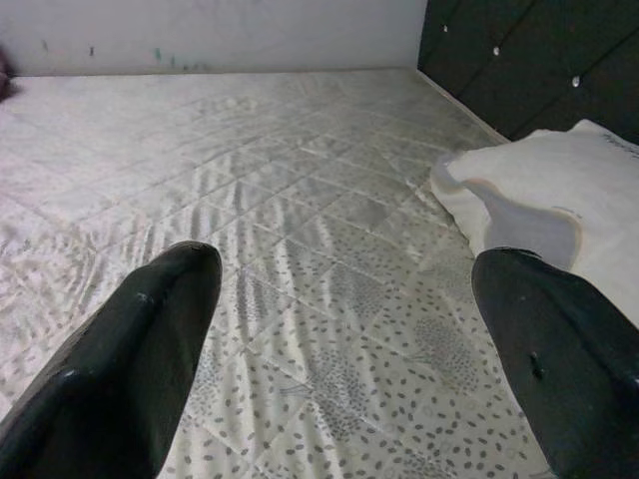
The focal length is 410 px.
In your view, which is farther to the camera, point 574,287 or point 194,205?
point 194,205

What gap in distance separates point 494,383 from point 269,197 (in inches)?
18.05

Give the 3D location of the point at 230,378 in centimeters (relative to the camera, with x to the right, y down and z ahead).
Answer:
(-10.2, 15.2, 44.1)

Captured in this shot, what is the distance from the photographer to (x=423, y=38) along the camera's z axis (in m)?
1.257

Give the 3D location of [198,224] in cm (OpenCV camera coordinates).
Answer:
(-20.1, -2.5, 65.3)

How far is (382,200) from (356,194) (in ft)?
0.159

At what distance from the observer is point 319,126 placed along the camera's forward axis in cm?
96.5

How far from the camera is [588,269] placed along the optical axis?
1.411 feet

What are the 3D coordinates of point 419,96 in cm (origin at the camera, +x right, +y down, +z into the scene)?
(27.1, -40.3, 113.9)

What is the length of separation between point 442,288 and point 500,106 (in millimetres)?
590

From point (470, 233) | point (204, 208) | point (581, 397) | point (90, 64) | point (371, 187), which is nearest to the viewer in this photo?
point (581, 397)

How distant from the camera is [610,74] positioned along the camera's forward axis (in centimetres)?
68.1

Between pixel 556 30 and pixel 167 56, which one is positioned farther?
pixel 167 56

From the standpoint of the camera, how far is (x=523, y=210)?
0.524m

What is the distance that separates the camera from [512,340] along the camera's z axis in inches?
3.35

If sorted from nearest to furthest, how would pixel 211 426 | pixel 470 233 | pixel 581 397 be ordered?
1. pixel 581 397
2. pixel 211 426
3. pixel 470 233

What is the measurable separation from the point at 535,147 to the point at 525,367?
0.605 m

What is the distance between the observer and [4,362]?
44.7 centimetres

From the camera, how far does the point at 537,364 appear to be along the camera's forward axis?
7.6cm

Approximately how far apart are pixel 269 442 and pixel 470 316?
300 mm

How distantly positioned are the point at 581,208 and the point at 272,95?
85.2 centimetres

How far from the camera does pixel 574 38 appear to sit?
0.740 meters

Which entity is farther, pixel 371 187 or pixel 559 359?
pixel 371 187
